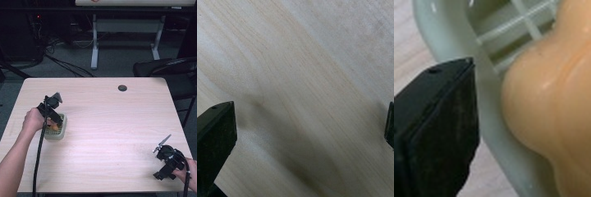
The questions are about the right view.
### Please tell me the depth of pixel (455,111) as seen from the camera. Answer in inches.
About 3.4 in.

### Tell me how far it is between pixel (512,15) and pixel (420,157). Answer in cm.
About 6.5 cm.

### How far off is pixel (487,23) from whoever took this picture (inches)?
About 4.9 in.

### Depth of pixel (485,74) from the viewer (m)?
About 0.119 m.

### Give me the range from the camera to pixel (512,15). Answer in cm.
About 12.5 cm.

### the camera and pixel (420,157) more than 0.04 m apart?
Yes.

